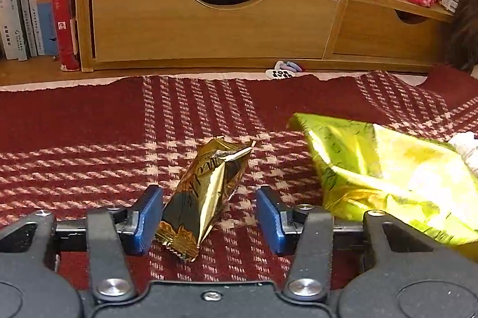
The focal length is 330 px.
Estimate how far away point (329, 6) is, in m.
0.30
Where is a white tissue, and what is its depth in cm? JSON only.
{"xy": [475, 152], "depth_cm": 19.8}
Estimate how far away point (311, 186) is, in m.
0.19
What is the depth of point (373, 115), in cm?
25.9
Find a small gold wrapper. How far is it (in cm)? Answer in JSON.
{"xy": [210, 182], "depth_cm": 14.4}
